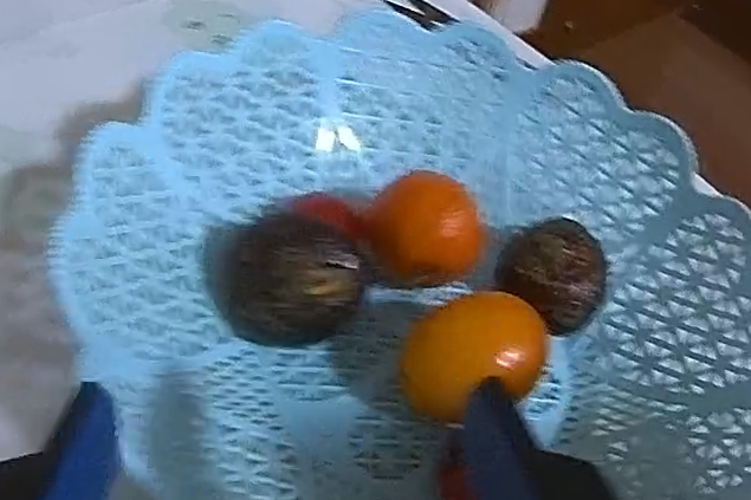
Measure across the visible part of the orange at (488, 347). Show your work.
True size: about 4.3 cm
Edges: (398, 380), (544, 327)
Size in pixels = sqrt((544 - 398)^2 + (380 - 327)^2) = 155 px
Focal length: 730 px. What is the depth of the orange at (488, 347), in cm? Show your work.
Distance from the camera = focal length * true size / size in pixels = 730 * 4.3 / 155 = 20.3 cm
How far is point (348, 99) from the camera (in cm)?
26.5
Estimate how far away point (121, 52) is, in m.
0.319
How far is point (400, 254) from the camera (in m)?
0.221
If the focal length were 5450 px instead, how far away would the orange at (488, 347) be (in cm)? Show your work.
Distance from the camera = focal length * true size / size in pixels = 5450 * 4.3 / 155 = 151.2 cm
